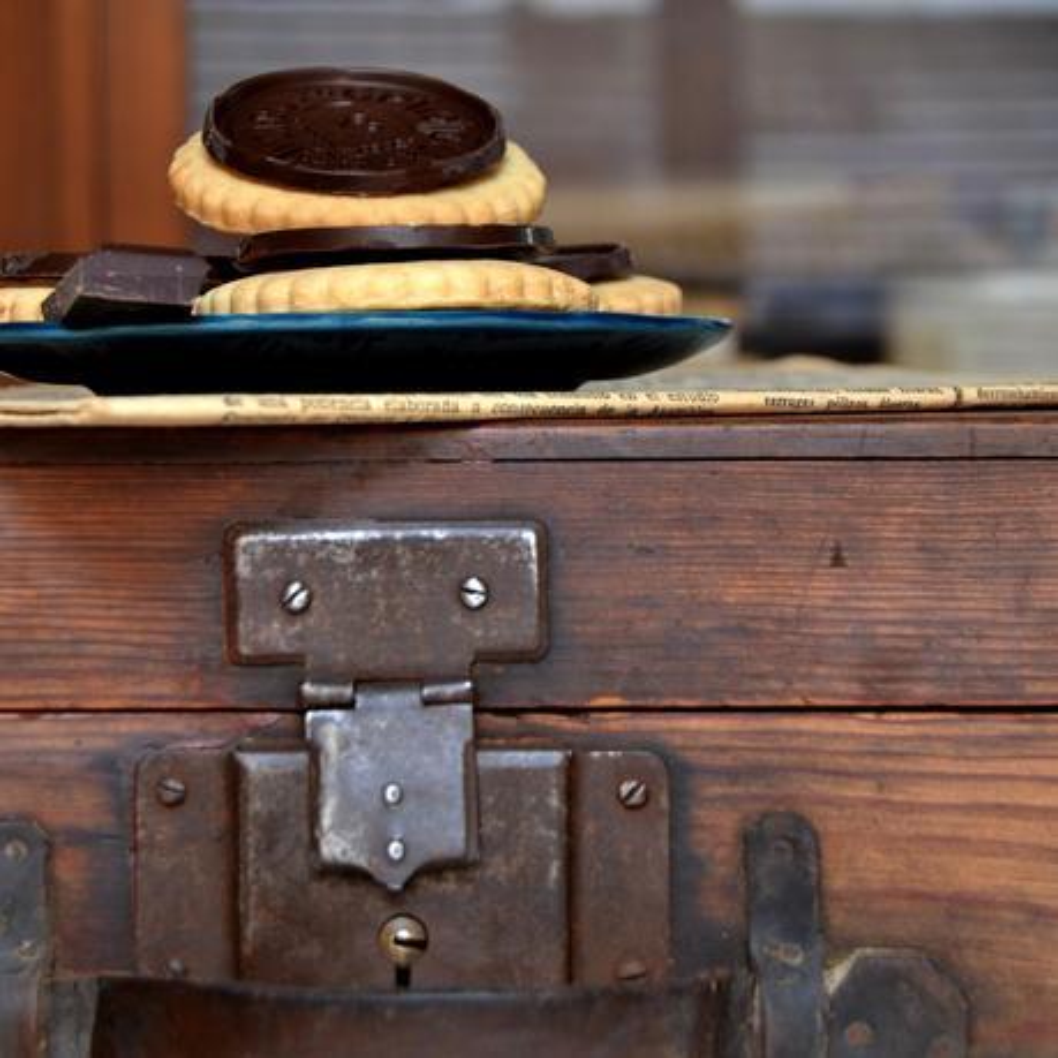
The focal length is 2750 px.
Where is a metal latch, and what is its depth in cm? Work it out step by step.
Pixel: (390, 667)
Edge pixels: (381, 524), (399, 888)
Span in the image = sqrt((399 - 381)^2 + (888 - 524)^2) = 364 px
Actual span: about 6.1 cm
Depth = focal length * actual span / span in the image = 2750 * 6.1 / 364 = 46.1 cm
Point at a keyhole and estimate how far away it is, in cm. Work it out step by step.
Pixel: (404, 946)
Edge pixels: (402, 987), (404, 916)
Span in the image = sqrt((404 - 402)^2 + (987 - 916)^2) = 71 px
Actual span: about 1.2 cm
Depth = focal length * actual span / span in the image = 2750 * 1.2 / 71 = 46.5 cm
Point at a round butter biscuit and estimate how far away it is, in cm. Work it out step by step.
Pixel: (402, 289)
Edge pixels: (199, 298), (586, 284)
Span in the image = sqrt((586 - 199)^2 + (298 - 284)^2) = 387 px
Actual span: about 6.4 cm
Depth = focal length * actual span / span in the image = 2750 * 6.4 / 387 = 45.5 cm
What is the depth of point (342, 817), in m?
0.460
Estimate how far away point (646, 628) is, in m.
0.466
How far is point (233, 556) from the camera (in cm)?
46.0
